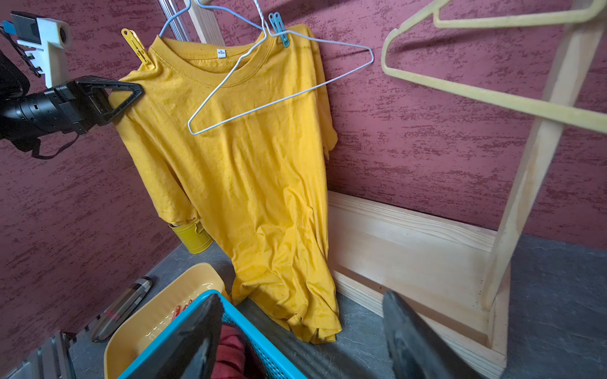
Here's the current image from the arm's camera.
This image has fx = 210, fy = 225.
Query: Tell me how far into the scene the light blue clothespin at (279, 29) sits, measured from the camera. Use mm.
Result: 393
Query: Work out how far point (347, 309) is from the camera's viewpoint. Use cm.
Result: 44.4
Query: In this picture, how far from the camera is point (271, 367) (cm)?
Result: 34.1
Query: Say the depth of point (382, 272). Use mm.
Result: 477
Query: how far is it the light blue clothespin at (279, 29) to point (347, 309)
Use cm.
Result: 53.1
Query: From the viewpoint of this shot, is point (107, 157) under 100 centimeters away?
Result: Yes.
